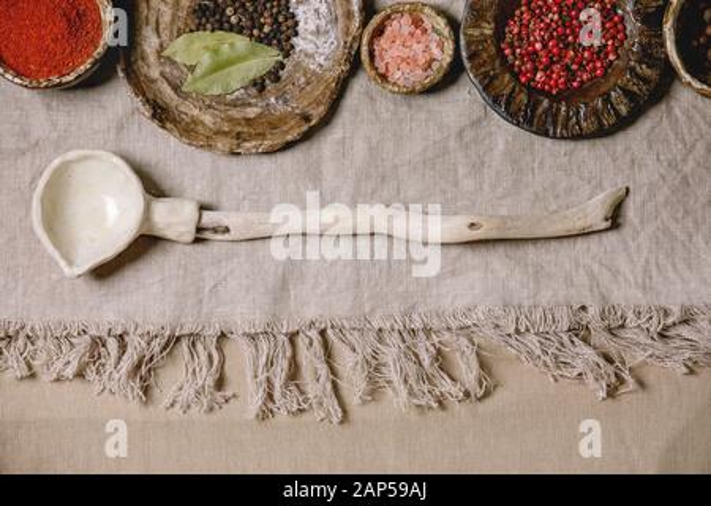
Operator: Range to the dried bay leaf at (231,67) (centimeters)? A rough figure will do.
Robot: 69 centimeters, roughly.
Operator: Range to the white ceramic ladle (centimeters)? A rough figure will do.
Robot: 68 centimeters, roughly.
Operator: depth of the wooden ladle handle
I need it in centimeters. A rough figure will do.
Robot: Roughly 69 centimeters from the viewpoint.
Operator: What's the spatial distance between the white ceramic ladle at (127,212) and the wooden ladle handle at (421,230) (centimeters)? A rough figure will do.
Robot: roughly 16 centimeters
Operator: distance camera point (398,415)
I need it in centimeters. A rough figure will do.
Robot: That's 71 centimeters.
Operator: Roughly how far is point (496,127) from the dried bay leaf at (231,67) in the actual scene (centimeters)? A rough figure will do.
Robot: I get 15 centimeters.
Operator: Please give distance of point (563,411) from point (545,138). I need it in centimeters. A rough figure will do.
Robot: ~16 centimeters
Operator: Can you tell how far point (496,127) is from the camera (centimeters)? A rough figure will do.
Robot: Close to 70 centimeters.
